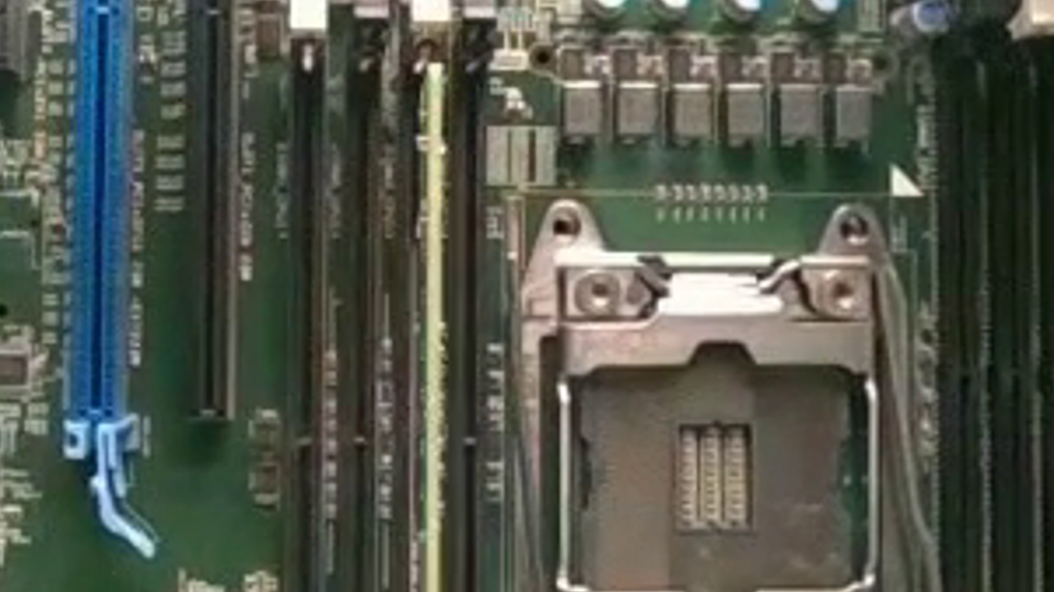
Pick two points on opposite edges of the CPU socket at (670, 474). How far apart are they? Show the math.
Real size ≈ 6.9 cm
Edges: (523, 474), (884, 474)
Size in pixels = 884 - 523 = 361 px
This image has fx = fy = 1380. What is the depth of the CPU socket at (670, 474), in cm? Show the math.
Depth = focal length · real size / size in pixels = 1380 · 6.9 / 361 = 26.4 cm
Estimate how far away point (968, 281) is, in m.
0.265
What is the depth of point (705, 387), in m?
0.262
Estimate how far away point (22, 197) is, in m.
0.263
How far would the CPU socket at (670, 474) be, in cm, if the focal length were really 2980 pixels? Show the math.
Depth = focal length · real size / size in pixels = 2980 · 6.9 / 361 = 57.0 cm
